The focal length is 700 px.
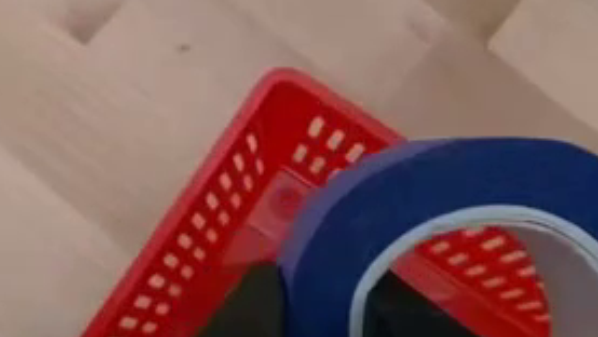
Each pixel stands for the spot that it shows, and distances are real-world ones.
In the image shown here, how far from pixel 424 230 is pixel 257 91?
115 mm

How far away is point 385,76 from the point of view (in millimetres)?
266

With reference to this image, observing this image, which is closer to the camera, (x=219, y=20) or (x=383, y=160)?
(x=383, y=160)

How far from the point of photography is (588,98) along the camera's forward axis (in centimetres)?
27.3

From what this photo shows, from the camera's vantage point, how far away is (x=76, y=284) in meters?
0.239

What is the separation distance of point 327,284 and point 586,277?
0.132 feet

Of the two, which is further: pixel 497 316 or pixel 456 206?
pixel 497 316

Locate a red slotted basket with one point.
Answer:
(277, 225)

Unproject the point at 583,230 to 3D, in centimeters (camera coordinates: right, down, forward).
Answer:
(4.0, 0.9, 10.1)

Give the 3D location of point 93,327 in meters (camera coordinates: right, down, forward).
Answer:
(-0.054, 0.042, 0.180)

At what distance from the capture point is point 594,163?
102 mm

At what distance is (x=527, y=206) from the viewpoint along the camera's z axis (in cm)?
9.9

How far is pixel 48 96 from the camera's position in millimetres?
250

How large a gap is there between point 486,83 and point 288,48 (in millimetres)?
76

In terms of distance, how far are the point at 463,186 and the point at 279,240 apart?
0.495ft

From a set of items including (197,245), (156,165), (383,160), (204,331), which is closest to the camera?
(204,331)

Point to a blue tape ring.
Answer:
[497, 299]

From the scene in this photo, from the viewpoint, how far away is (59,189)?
0.244m

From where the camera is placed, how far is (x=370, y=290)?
9.6 cm
